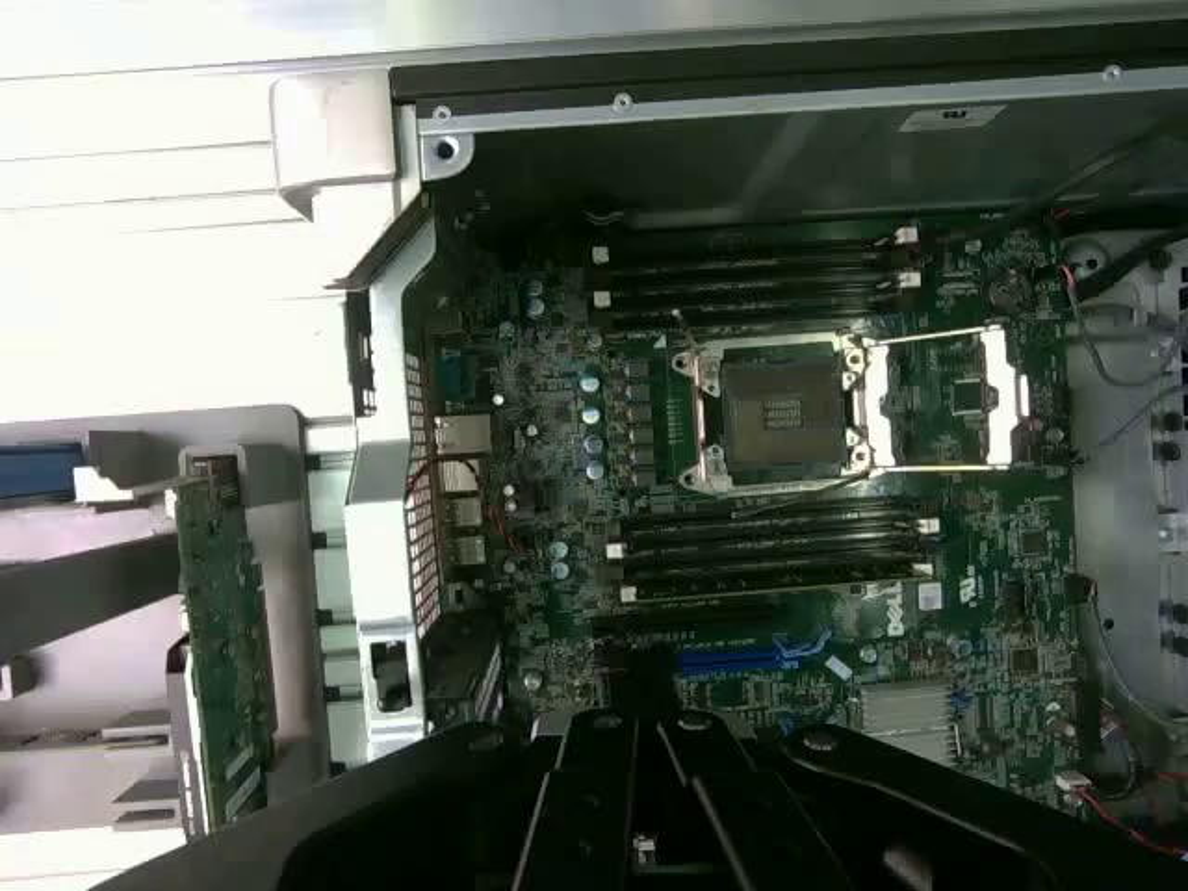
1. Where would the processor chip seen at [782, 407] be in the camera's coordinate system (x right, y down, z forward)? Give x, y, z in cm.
[9.1, -2.3, 35.1]
